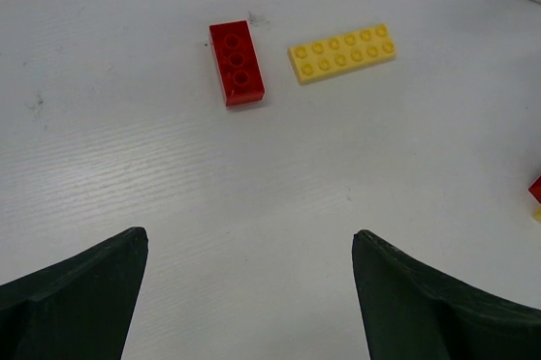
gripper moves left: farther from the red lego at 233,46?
No.
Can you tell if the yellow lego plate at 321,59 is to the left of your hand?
No.
